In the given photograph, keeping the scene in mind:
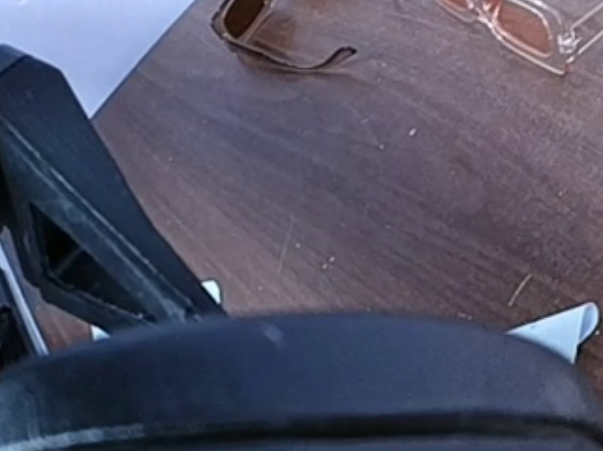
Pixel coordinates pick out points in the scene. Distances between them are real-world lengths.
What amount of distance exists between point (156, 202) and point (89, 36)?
282 mm

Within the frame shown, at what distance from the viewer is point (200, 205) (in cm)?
46.0

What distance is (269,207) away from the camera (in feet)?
1.38

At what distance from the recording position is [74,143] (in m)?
0.12

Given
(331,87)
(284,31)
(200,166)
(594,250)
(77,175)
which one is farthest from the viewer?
(284,31)

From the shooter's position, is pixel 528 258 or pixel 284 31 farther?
pixel 284 31

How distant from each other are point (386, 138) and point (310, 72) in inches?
4.23

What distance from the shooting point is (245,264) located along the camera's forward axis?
40.5 centimetres

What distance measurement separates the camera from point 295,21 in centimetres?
52.0

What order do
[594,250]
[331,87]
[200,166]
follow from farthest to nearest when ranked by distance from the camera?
1. [200,166]
2. [331,87]
3. [594,250]

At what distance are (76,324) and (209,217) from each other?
5.46 inches

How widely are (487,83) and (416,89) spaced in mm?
50

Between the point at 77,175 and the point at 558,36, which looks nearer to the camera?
the point at 77,175

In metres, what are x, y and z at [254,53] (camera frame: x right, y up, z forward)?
(-0.038, 0.146, 0.530)

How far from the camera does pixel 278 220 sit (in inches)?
16.08

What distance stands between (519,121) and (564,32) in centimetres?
6.7

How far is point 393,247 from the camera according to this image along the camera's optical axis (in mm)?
351

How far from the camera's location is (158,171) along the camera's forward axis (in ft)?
1.69

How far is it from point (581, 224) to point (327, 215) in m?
0.15

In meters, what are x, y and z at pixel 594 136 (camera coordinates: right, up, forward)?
(0.157, 0.050, 0.317)

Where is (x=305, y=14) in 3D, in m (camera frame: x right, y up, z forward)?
(0.006, 0.178, 0.519)

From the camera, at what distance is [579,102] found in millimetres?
332
